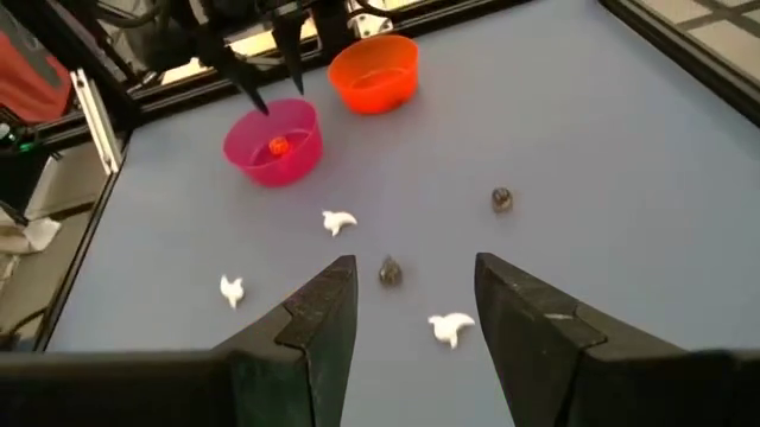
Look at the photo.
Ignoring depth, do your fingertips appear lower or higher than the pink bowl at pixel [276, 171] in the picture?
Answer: lower
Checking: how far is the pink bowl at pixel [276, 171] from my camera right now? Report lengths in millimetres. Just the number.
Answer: 430
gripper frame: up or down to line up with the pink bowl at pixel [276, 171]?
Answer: down
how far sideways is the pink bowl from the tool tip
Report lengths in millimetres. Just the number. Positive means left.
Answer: 124
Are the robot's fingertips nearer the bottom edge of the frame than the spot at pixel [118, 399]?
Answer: no
